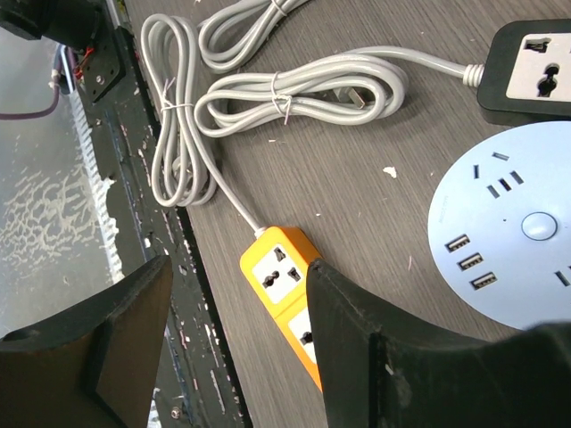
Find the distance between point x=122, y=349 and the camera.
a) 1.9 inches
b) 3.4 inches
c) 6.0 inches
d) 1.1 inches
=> b
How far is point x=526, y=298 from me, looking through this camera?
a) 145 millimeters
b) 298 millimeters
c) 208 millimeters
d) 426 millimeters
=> c
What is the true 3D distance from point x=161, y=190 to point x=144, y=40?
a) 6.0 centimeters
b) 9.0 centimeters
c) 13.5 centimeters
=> c
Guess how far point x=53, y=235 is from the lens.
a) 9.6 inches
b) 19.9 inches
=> b
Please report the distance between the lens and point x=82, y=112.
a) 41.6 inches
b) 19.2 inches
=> b
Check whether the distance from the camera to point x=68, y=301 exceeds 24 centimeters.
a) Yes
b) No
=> a
